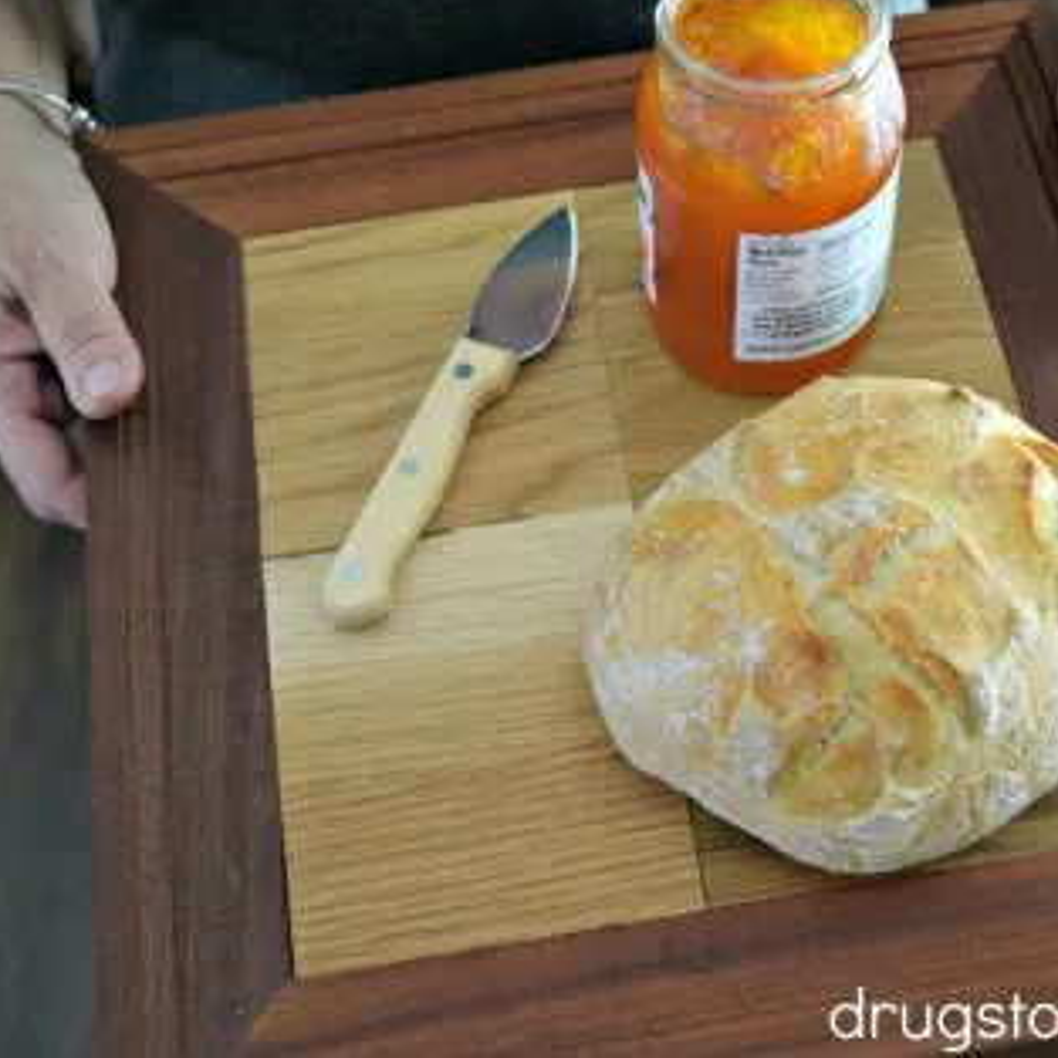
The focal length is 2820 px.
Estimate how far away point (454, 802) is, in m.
0.84
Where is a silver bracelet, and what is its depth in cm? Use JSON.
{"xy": [15, 89], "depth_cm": 103.0}
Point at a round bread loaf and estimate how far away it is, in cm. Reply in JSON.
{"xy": [863, 620], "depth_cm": 79.6}
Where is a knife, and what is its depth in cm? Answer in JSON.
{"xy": [451, 417], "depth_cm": 90.8}
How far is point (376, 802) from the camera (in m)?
0.85
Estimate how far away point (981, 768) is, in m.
0.80
